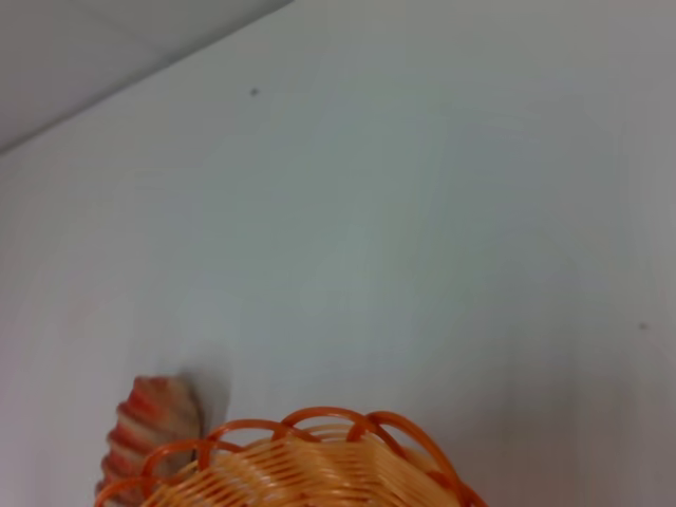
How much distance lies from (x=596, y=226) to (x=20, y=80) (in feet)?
1.673

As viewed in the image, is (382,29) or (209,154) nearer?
(382,29)

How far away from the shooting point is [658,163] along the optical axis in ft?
0.806

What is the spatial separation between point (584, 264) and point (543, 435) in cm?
6.8

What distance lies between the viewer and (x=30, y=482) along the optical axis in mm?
505

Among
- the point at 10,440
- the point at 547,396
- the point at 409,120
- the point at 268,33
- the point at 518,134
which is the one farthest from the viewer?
the point at 10,440

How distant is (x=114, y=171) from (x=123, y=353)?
16.3cm

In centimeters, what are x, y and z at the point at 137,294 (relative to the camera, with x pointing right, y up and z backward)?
(-15.0, -2.9, -46.7)

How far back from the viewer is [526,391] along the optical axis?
0.255 m

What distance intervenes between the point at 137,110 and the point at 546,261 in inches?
15.51

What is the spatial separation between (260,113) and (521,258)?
222 millimetres

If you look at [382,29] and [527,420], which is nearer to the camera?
[527,420]

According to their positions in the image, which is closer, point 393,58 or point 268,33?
point 393,58

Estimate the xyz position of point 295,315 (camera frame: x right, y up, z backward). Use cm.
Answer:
(-2.8, -3.3, -35.3)

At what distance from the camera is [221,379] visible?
0.382 m

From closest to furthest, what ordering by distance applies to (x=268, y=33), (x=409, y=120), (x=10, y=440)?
(x=409, y=120), (x=268, y=33), (x=10, y=440)

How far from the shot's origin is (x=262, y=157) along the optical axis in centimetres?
41.0

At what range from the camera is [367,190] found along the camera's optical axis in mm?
341

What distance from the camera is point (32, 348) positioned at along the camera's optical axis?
1.833 feet

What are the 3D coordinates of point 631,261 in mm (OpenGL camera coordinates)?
(107, -2, -242)

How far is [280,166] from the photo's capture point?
0.395 m

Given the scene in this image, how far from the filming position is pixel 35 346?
0.554 meters

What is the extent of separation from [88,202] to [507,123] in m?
0.395
